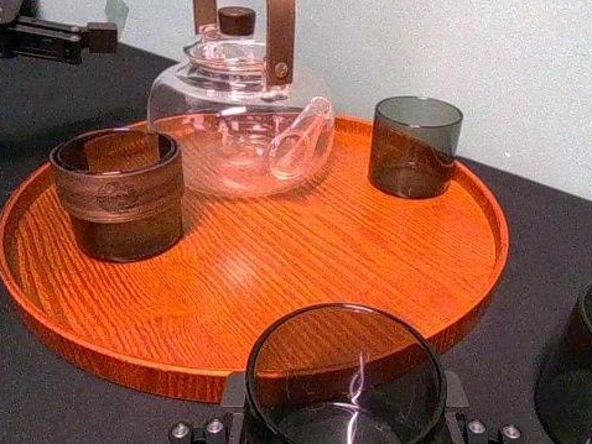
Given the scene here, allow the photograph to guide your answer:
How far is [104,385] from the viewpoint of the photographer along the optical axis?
222 mm

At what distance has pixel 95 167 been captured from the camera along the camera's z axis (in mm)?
318

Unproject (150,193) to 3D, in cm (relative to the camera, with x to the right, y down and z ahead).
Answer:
(-8.0, -1.5, 27.5)

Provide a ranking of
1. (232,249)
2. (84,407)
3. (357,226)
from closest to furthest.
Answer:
(84,407) < (232,249) < (357,226)

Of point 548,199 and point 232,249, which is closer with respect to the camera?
point 232,249

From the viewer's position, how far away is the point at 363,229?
33.2 cm

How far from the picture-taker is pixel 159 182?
27.7 centimetres

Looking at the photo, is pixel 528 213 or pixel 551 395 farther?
pixel 528 213

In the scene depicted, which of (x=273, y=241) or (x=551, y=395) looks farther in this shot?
(x=273, y=241)

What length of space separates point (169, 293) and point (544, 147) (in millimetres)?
326

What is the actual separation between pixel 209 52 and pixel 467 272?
229 millimetres

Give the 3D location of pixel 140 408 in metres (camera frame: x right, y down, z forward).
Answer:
(-0.067, 0.081, 0.211)

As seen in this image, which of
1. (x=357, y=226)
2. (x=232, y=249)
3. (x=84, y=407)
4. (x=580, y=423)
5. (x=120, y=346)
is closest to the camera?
(x=580, y=423)

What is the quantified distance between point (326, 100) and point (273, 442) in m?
0.272

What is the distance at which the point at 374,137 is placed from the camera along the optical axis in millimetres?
372

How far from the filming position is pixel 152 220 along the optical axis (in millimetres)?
285

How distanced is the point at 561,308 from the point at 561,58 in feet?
0.696

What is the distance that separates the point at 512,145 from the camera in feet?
1.384

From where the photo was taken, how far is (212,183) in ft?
1.134

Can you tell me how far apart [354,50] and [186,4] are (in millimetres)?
274

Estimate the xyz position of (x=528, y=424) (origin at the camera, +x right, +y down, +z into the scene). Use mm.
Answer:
(102, 89, 203)

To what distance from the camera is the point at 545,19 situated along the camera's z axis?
37.0cm

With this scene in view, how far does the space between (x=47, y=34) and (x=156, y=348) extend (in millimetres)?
211
